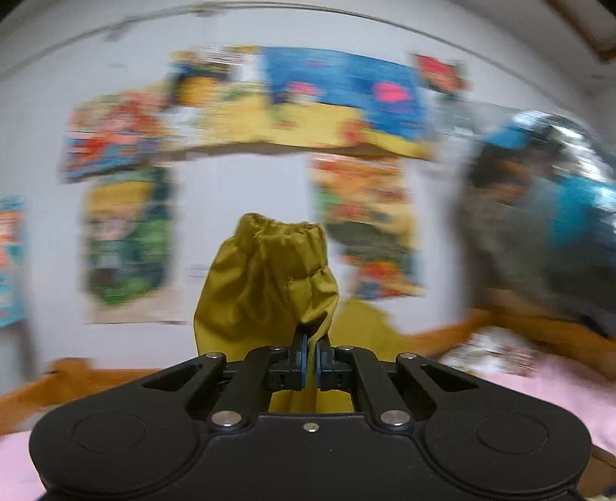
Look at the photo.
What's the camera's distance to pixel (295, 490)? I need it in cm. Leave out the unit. 3.9
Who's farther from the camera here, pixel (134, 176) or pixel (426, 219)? pixel (426, 219)
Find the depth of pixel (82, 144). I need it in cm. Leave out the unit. 53.4
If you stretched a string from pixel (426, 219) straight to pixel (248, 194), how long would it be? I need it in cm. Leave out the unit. 48.9
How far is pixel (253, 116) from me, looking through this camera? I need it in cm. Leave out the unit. 65.5
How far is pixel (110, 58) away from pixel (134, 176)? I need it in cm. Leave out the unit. 48.8
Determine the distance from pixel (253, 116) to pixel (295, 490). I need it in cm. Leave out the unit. 75.5
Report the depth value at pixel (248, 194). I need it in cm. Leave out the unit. 64.8
